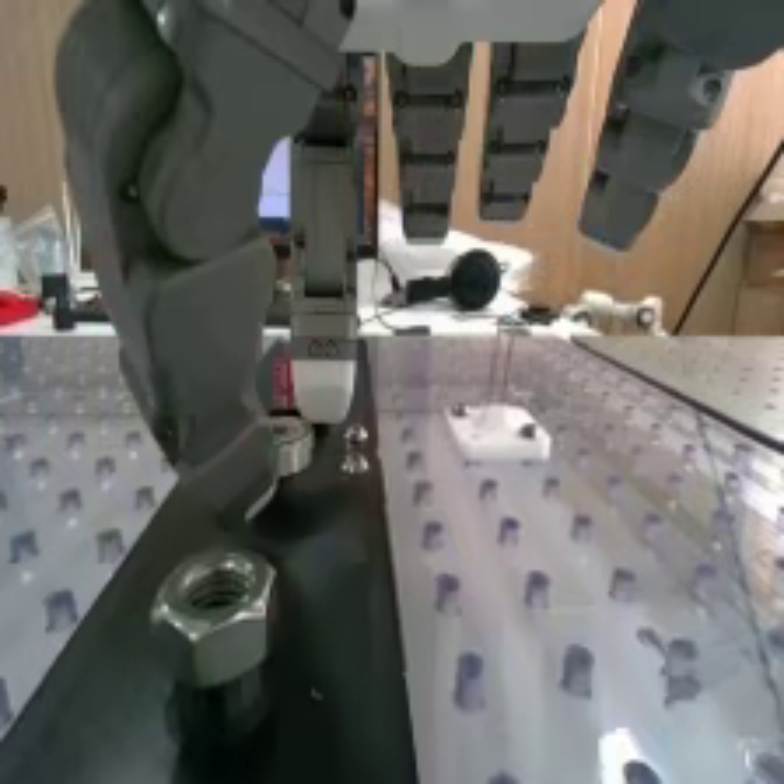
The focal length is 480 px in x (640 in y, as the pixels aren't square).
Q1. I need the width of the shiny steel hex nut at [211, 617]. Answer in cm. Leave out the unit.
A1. 2

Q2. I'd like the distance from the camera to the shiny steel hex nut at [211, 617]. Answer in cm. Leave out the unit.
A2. 7

